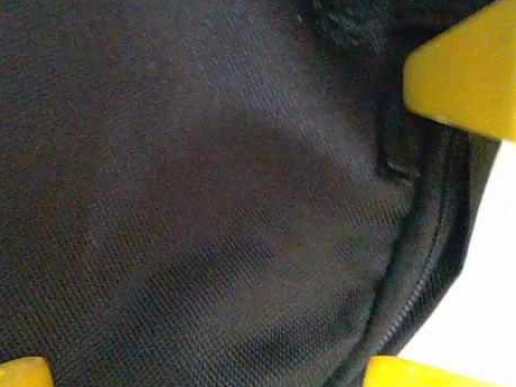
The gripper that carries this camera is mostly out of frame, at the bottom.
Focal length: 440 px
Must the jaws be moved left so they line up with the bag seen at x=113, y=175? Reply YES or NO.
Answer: YES
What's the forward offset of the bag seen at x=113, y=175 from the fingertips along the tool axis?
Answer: 1.4 inches
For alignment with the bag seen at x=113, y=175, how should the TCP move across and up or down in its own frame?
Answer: left by 0.9 inches, up by 1.3 inches
